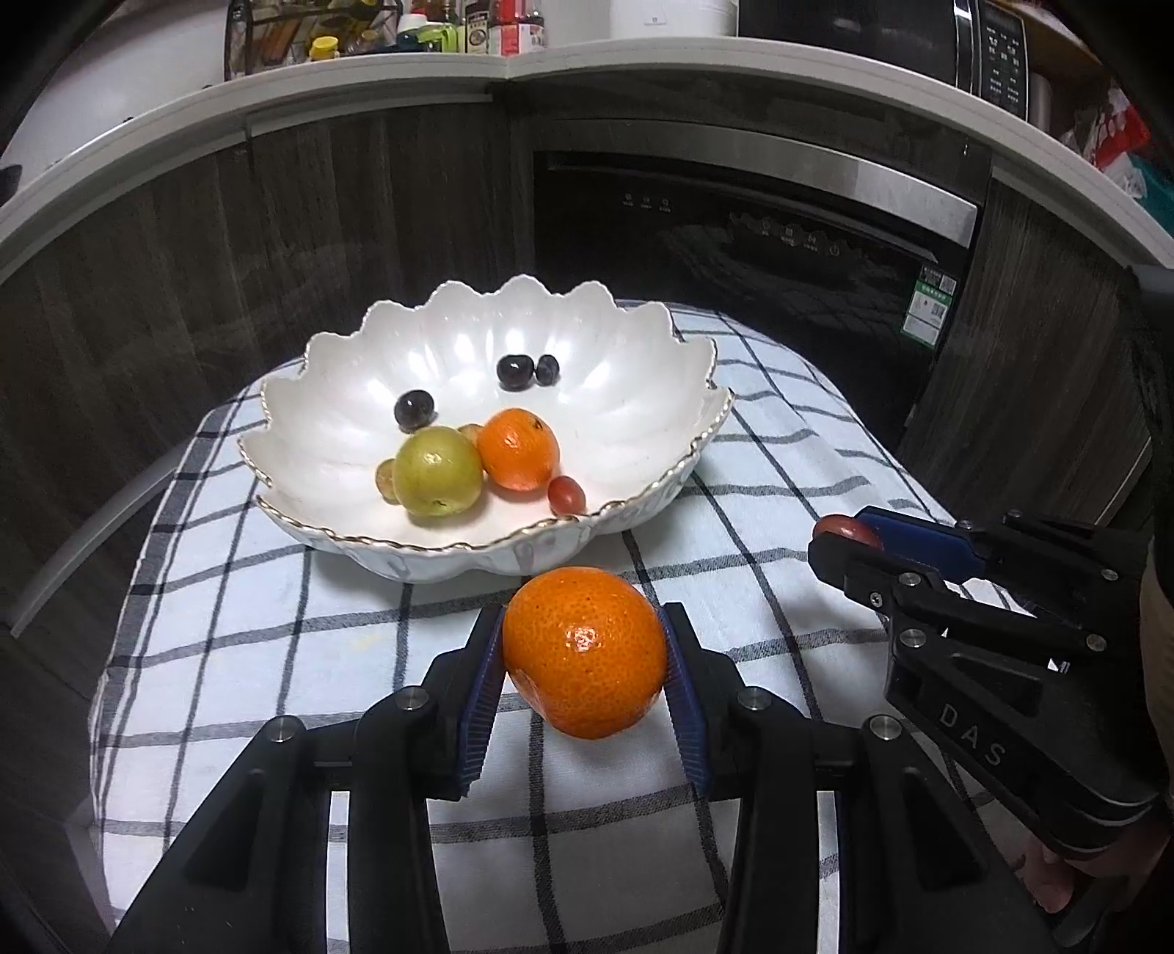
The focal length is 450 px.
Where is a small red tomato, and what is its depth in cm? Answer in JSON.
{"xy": [841, 525], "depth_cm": 14.5}
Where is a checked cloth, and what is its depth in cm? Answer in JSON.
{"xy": [577, 846], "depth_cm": 13.0}
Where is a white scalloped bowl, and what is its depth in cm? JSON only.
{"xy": [633, 409], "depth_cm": 30.3}
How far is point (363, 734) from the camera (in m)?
0.063
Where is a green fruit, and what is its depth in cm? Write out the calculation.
Location: (438, 465)
Endpoints: (438, 426), (438, 516)
Apparent span = 516 - 426 = 90 px
Physical span: about 4.6 cm
Depth = focal length * physical span / apparent span = 450 * 4.6 / 90 = 23.0 cm
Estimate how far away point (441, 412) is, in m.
0.312
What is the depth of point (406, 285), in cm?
54.6
